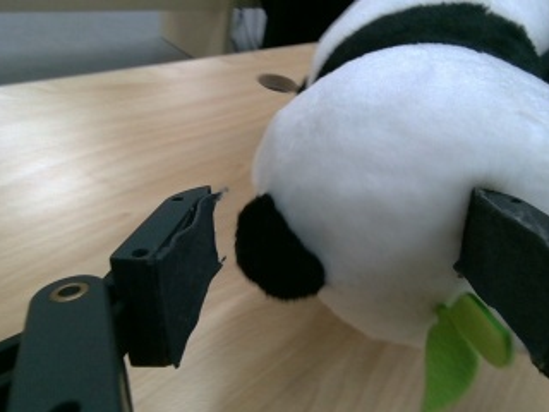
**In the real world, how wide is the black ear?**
about 0.025 meters

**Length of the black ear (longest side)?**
about 0.040 meters

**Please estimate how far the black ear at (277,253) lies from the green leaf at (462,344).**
about 0.071 meters

